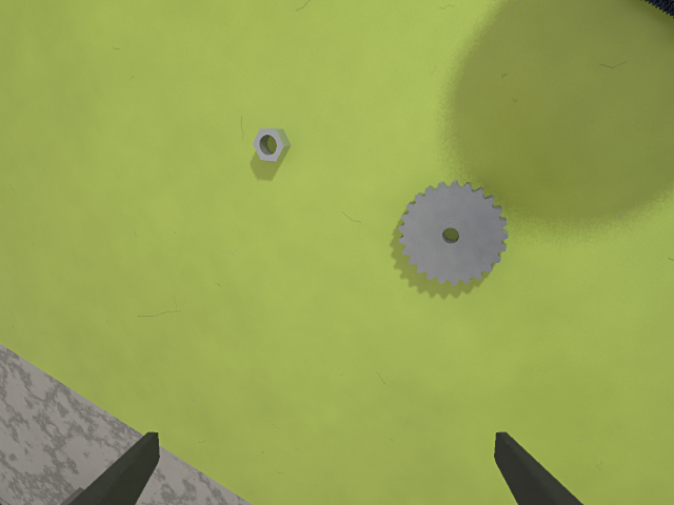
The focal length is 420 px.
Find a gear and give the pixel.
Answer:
[466,220]

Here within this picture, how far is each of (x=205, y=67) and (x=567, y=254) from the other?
206mm

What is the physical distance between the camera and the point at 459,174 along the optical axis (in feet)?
0.640

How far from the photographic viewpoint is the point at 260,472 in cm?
30.8

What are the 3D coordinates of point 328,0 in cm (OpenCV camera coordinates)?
(-0.4, -11.7, 19.3)

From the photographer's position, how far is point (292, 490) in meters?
0.302

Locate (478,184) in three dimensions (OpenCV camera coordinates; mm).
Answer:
(66, -32, 193)

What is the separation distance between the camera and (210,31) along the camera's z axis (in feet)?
0.718

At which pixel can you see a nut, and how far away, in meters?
(263,146), 0.223 meters

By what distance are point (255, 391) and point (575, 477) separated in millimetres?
194

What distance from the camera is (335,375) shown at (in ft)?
0.841

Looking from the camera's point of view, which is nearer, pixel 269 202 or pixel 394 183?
pixel 394 183

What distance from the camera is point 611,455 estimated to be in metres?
0.209

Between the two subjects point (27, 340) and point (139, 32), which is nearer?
point (139, 32)

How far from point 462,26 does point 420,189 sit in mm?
72

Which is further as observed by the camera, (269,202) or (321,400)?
(321,400)

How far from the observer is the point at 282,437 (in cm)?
28.9

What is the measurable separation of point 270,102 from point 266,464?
0.814 ft

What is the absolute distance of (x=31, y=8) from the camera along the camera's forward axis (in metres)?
0.257
